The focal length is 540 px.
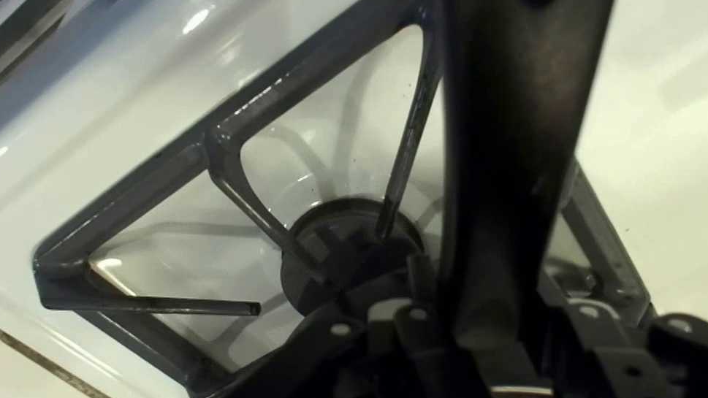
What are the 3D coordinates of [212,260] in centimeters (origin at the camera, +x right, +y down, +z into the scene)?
(-8.3, 3.6, 31.6)

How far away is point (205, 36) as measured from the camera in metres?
0.22

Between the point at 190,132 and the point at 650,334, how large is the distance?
7.76 inches

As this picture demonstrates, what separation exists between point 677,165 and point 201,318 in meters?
0.28

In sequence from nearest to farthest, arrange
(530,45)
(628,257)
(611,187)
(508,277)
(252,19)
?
(530,45) < (508,277) < (252,19) < (611,187) < (628,257)

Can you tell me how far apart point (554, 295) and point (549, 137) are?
2.32 inches

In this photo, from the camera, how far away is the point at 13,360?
1.032 ft

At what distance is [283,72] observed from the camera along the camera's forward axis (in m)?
0.23

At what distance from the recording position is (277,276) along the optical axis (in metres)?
0.32

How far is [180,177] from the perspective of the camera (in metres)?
0.25

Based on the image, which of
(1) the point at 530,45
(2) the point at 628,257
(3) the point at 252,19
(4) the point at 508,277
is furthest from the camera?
(2) the point at 628,257

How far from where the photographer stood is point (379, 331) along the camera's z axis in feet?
0.41

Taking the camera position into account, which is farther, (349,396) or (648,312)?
(648,312)

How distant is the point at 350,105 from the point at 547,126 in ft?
0.60

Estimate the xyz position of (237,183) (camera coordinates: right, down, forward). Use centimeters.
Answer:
(-5.1, -0.7, 23.7)

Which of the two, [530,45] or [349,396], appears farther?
[349,396]

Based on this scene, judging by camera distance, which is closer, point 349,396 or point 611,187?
point 349,396

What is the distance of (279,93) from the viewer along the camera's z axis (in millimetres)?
233

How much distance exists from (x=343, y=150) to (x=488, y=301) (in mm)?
172

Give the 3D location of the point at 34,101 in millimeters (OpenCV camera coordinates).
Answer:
(-136, -42, 238)

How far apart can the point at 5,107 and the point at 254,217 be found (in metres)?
0.12

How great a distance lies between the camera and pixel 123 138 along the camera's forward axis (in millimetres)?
245

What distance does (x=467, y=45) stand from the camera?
83mm
